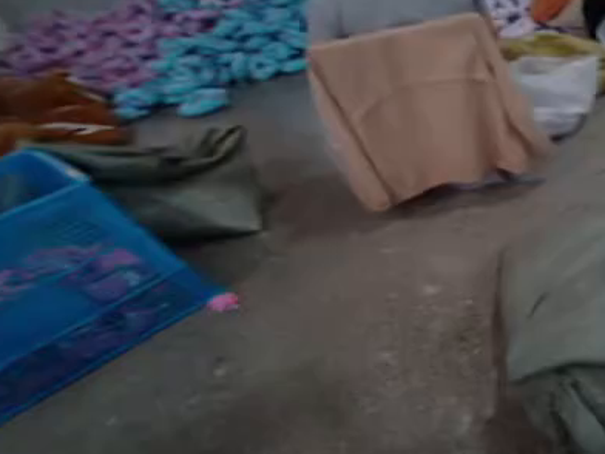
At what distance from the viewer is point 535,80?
1.557 m

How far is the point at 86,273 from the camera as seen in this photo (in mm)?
1407

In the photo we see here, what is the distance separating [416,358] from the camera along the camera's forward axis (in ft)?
3.319

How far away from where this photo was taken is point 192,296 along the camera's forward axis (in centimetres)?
150.6

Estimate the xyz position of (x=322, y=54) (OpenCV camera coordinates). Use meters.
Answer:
(0.059, -0.551, 1.250)

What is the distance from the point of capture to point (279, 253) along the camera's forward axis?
1639 millimetres

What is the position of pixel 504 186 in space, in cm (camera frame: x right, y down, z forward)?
(61.9, -17.9, 143.3)

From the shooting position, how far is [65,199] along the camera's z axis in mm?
1328

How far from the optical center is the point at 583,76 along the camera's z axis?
1.597 metres

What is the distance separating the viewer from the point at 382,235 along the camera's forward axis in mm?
1530

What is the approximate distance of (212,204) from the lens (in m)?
1.770
